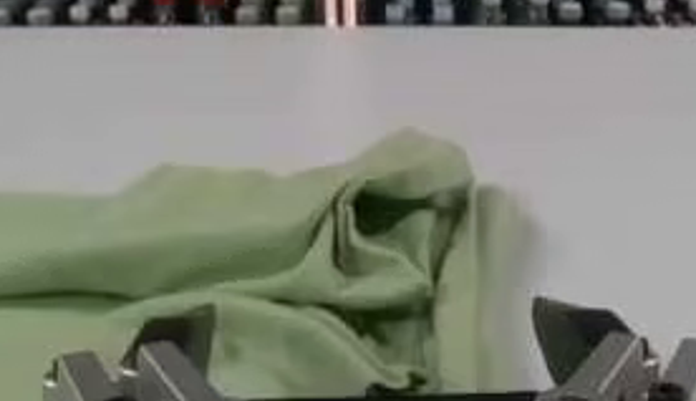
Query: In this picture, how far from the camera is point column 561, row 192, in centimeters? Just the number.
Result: 38.5
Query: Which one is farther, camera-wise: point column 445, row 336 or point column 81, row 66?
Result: point column 81, row 66
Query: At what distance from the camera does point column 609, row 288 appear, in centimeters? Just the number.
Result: 31.6
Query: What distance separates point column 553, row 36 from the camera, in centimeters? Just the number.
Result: 57.9
